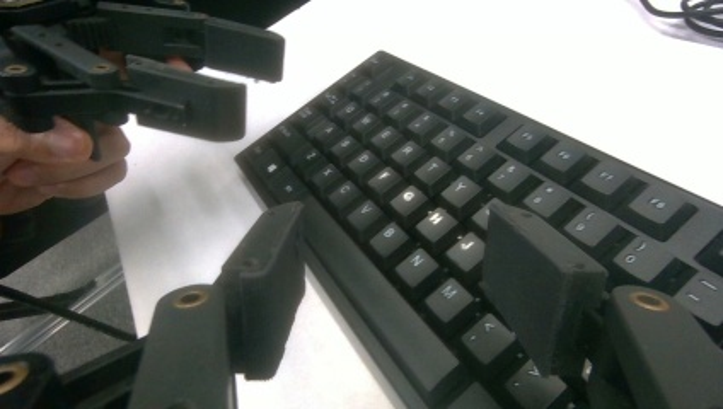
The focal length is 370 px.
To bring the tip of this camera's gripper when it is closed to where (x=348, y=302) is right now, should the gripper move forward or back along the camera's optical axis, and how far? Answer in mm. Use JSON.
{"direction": "forward", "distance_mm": 44}

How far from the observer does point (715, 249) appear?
12.0cm

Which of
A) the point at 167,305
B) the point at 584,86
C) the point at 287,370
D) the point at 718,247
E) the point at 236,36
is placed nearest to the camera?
the point at 167,305

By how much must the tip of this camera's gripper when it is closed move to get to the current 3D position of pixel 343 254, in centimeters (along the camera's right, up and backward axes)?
(-1.7, -1.6, -5.5)

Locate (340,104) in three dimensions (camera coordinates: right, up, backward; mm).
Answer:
(-13, 63, -234)

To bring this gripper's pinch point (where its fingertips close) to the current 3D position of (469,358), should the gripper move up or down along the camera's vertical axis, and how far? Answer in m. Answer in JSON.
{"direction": "down", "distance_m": 0.046}

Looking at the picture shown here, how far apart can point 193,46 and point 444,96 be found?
13.6 cm

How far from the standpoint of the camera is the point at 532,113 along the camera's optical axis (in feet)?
0.684

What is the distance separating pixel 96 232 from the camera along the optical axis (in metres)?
1.343

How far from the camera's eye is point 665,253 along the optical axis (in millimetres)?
122

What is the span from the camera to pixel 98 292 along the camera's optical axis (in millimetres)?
1152

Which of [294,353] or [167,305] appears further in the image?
[294,353]

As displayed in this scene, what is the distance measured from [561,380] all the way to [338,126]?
0.540 ft

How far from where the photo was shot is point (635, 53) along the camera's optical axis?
0.697 ft

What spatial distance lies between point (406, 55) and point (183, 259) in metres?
0.213

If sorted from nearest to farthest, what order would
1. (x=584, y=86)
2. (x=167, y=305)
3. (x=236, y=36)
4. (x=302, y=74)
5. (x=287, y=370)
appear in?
1. (x=167, y=305)
2. (x=287, y=370)
3. (x=236, y=36)
4. (x=584, y=86)
5. (x=302, y=74)

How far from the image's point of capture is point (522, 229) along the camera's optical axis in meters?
0.082

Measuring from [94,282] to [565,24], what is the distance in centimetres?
141.5

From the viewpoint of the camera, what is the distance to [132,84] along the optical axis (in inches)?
5.26

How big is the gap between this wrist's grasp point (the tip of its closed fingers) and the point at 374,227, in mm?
58

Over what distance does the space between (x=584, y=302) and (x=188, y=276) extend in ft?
0.663

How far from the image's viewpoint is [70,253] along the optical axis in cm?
131.9

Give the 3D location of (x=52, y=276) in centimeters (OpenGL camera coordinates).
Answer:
(-106.7, -25.1, -127.0)

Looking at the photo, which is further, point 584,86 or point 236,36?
point 584,86

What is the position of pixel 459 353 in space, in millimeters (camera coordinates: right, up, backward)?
(35, -52, -130)

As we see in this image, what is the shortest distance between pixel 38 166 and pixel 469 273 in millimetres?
211
